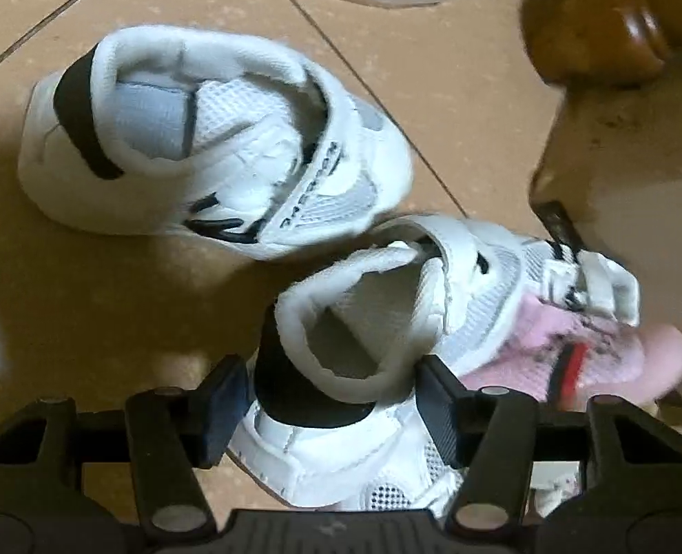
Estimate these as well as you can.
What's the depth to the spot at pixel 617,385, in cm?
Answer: 23.5 centimetres
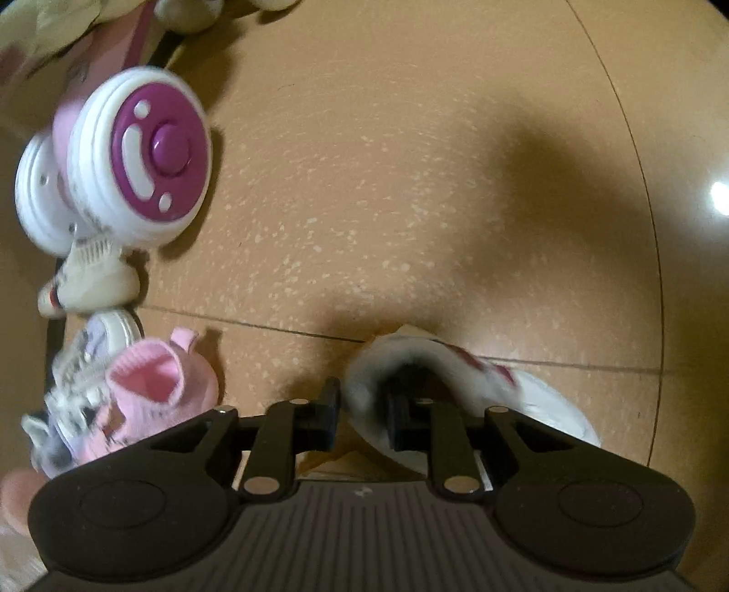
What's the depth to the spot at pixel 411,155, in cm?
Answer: 23.2 centimetres
